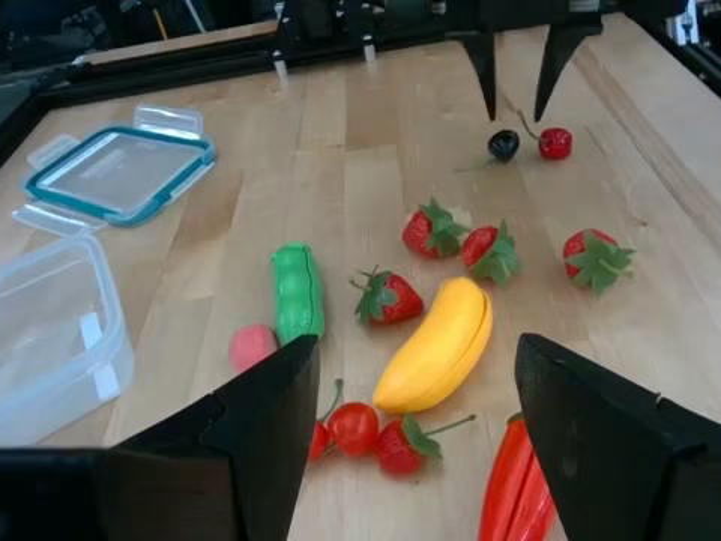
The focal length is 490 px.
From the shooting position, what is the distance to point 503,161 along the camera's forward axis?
39.3 centimetres

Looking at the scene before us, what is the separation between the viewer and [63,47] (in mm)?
2612

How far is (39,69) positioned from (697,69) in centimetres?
332.3

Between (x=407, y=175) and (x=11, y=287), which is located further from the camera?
(x=407, y=175)

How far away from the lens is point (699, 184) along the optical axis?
33.8cm

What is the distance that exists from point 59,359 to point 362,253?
0.215 metres

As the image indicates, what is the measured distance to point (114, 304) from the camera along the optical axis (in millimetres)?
280

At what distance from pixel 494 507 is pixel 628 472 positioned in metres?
0.148

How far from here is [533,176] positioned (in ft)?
1.226

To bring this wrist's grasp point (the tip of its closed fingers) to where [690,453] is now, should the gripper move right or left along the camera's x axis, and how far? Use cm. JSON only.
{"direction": "right", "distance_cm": 2.6}

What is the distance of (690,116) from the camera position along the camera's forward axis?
396mm

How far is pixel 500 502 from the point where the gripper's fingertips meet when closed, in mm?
122

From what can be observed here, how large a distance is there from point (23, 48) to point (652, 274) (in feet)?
11.203

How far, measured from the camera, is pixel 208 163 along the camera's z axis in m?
0.459

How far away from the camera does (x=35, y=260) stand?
326 millimetres

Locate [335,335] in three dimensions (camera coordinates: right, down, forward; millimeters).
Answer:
(-15, 40, 301)

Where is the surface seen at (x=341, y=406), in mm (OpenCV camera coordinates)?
(-9, 69, 248)

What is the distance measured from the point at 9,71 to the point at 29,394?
11.412ft

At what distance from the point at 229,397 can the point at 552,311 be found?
249 mm

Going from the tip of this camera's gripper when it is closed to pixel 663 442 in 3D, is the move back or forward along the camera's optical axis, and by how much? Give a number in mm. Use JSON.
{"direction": "back", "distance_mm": 49}

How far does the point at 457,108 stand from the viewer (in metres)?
0.462

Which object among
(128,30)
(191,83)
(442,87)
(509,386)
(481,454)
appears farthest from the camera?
(128,30)

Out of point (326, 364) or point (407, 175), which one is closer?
point (326, 364)

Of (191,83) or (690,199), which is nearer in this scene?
(690,199)

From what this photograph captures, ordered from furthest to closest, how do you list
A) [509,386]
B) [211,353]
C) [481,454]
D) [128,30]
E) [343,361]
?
[128,30] > [211,353] > [343,361] > [509,386] > [481,454]

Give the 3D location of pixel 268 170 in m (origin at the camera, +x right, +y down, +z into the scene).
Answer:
(-0.083, -0.090, 0.444)

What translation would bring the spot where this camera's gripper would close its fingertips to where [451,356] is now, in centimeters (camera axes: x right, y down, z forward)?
(3.2, 2.3, 13.6)
